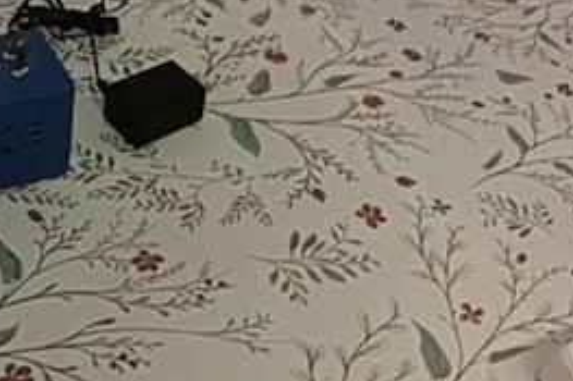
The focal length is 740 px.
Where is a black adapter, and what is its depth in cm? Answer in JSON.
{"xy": [151, 103], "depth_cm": 41.6}
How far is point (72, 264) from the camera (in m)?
0.356
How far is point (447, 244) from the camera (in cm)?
39.1
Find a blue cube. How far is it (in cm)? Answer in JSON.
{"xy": [7, 107], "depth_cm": 35.3}
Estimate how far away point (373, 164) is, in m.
0.435
